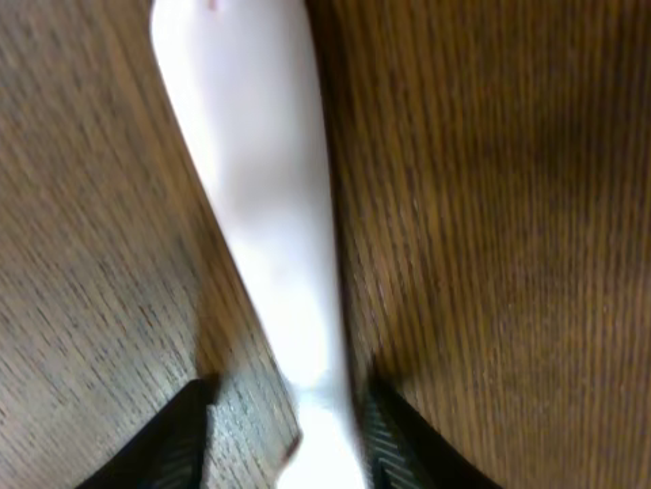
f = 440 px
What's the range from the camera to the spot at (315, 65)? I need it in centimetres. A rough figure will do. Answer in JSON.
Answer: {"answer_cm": 7}
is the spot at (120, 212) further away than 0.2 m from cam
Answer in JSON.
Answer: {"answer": false}
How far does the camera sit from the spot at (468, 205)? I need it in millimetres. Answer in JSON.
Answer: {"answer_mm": 79}
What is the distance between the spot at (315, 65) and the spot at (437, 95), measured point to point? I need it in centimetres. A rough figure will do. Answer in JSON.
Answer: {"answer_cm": 2}
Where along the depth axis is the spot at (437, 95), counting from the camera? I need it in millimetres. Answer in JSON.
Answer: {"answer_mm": 71}
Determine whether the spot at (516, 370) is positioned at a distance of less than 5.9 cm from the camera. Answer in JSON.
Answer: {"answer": false}
